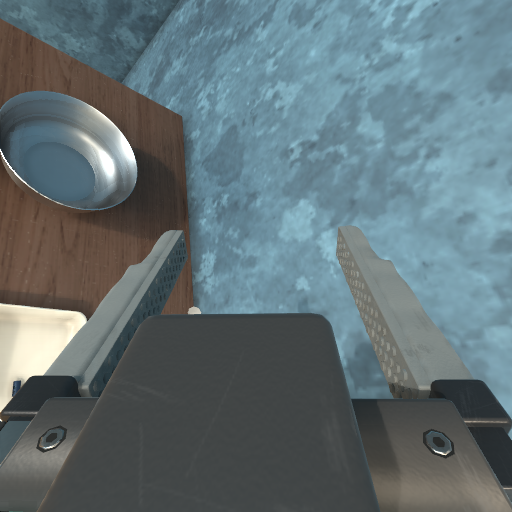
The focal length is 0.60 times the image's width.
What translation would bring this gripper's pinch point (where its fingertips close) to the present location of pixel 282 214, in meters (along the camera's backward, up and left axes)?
(-0.311, 0.056, -0.038)

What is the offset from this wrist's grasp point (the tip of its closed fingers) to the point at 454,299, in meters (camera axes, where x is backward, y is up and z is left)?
(-0.142, -0.051, -0.195)

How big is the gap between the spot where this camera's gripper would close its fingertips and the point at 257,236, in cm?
34.2

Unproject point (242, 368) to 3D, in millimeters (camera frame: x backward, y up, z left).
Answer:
(-41, -15, 2)

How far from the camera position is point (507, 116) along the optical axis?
301mm

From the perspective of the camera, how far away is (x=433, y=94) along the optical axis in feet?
1.15

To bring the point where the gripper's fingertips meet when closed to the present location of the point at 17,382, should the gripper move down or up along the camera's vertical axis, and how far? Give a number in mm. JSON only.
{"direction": "down", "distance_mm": 156}

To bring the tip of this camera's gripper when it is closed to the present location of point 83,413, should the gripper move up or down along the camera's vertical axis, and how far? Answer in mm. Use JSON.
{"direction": "down", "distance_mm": 38}

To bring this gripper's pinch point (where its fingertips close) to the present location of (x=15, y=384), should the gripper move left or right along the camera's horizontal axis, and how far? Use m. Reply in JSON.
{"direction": "left", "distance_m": 0.285}

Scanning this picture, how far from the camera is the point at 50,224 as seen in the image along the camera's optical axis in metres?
0.46

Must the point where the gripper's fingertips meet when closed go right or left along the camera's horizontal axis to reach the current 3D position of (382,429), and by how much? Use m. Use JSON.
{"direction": "right", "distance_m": 0.020}

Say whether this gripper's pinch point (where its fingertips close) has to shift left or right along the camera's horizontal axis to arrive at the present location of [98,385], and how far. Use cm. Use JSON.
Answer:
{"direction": "left", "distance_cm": 4.4}

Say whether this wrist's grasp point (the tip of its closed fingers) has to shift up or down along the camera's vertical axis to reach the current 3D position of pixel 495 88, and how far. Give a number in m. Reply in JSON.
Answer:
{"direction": "up", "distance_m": 0.159}

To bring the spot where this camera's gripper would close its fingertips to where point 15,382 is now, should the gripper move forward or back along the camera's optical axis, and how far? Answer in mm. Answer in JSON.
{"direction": "forward", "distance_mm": 199}

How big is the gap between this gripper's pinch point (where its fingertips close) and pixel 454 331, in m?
0.25

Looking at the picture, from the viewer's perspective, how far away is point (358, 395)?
1.187ft

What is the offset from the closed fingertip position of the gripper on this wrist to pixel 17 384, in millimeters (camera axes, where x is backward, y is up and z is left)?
(-199, -159, 283)
